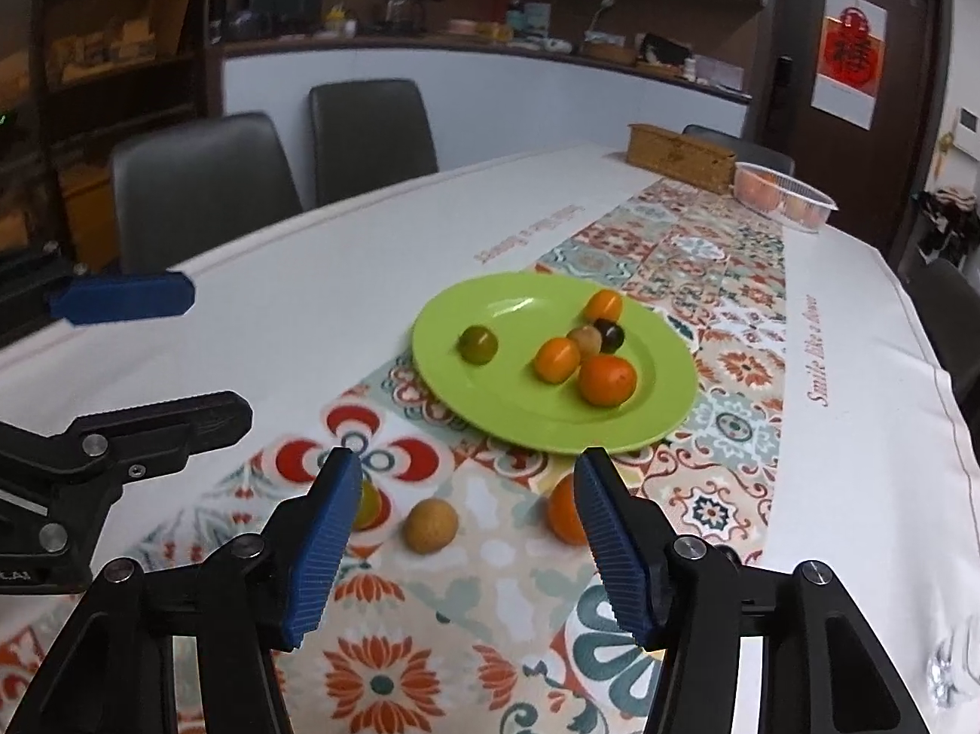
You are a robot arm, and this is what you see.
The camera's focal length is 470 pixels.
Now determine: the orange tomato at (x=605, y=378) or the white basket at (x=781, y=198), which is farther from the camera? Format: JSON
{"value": "white basket"}

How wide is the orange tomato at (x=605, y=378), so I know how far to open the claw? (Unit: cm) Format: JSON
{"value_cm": 4}

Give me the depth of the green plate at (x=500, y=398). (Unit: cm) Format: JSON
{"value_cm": 31}

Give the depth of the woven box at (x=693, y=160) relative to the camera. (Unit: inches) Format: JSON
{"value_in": 36}

